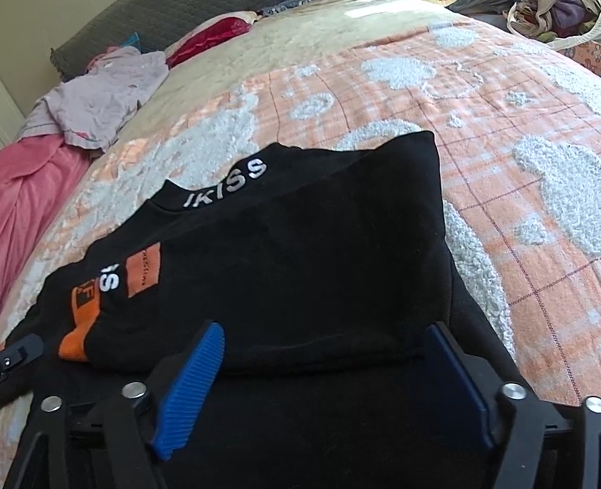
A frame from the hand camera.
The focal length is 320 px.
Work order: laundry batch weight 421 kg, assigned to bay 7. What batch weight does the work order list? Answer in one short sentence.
The work order lists a batch weight of 421 kg.
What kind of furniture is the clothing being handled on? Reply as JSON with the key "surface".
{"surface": "bed"}
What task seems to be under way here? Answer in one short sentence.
A piece of clothing seems to be getting folded.
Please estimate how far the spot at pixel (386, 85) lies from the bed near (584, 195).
27.6 centimetres.
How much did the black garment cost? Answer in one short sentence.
The photo doesn't show what the black garment cost.
